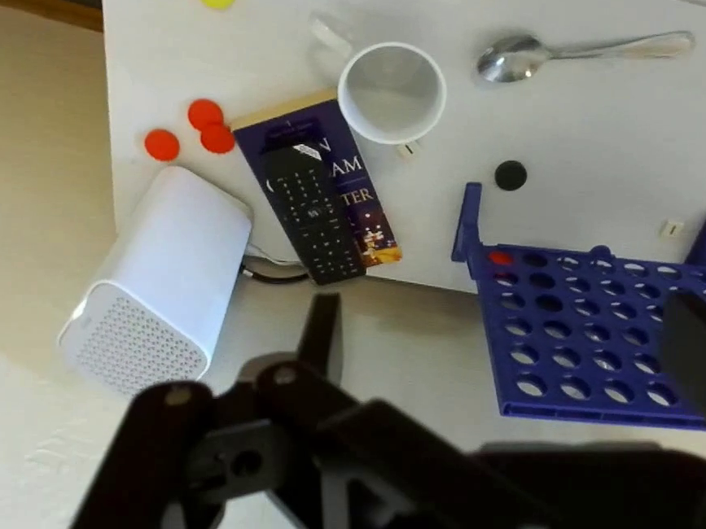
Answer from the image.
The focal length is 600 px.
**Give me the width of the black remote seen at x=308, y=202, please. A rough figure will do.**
6 cm

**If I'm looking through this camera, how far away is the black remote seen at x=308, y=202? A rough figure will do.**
56 cm

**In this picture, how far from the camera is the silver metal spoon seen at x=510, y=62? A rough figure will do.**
52 cm

